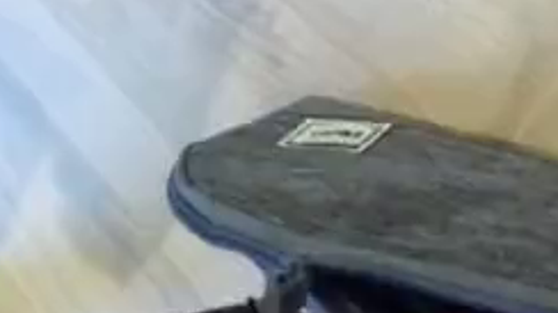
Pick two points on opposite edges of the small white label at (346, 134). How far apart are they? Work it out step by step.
Physical size: about 3.2 cm
Edges: (292, 131), (381, 137)
Size in pixels = sqrt((381 - 292)^2 + (137 - 131)^2) = 89 px
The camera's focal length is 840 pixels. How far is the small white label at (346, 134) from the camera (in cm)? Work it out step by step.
Depth = focal length * physical size / size in pixels = 840 * 3.2 / 89 = 30.2 cm
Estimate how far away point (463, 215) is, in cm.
23.5
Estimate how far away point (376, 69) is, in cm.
33.6
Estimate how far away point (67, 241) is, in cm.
47.1
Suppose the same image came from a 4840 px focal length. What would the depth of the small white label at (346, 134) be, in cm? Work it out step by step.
Depth = focal length * physical size / size in pixels = 4840 * 3.2 / 89 = 174.0 cm
